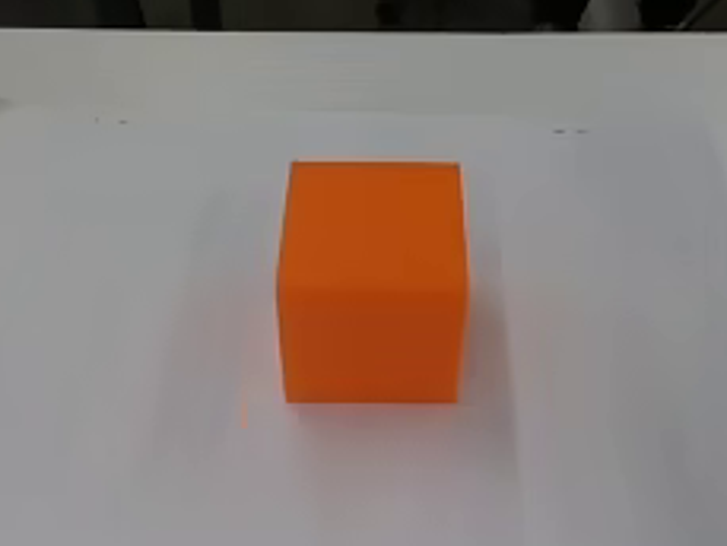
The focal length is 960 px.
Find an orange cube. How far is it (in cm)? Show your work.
Pixel: (373, 284)
Edge pixels: (277, 282), (468, 282)
Size in pixels = 468 − 277 = 191 px
Actual size ≈ 5.0 cm
Depth = focal length × actual size / size in pixels = 960 × 5.0 / 191 = 25.1 cm
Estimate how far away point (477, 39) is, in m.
0.71
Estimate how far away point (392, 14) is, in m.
2.38
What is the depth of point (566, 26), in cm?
209.9
